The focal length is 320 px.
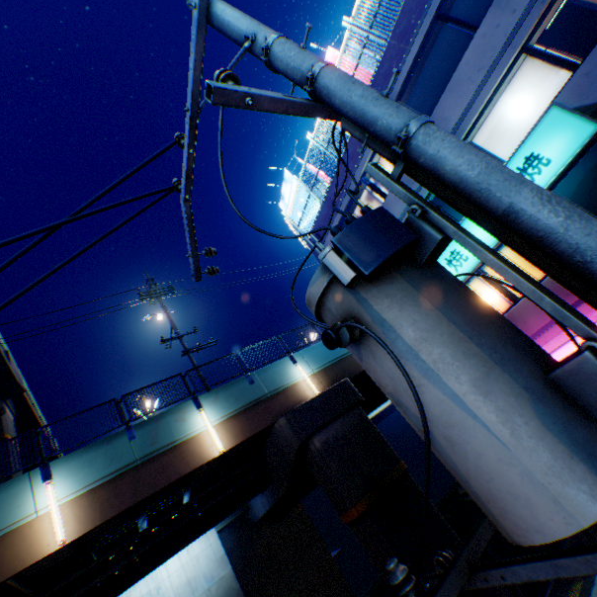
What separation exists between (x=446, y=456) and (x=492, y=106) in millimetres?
11800

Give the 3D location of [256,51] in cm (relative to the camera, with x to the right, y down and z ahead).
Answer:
(-31, -183, 234)

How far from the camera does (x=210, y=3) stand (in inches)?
104

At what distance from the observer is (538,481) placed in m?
1.28

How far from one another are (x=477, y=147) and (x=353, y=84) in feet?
35.4

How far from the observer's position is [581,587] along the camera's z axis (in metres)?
9.12

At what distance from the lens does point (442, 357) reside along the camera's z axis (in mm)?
1521

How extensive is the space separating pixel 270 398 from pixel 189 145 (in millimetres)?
12637

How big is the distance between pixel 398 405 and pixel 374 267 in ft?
2.57

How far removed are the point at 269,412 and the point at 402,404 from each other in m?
13.1

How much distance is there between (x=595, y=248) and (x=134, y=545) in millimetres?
16441

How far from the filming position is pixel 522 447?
4.33 ft

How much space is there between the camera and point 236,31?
244 centimetres

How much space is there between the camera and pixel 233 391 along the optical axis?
46.0 ft

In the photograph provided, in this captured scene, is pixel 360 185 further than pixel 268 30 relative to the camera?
Yes

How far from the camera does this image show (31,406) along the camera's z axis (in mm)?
28114

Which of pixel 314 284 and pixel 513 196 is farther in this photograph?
pixel 314 284

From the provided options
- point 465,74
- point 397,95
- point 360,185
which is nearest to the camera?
point 465,74

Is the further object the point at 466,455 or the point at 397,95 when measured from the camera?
the point at 397,95

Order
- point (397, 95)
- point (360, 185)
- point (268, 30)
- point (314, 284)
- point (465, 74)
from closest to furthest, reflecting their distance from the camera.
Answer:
point (314, 284), point (268, 30), point (465, 74), point (397, 95), point (360, 185)

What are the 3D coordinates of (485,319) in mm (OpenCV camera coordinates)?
(937, 108, 1580)

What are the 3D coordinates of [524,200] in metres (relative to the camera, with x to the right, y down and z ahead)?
(0.94, -0.41, 1.31)

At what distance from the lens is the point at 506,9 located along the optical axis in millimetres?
8471
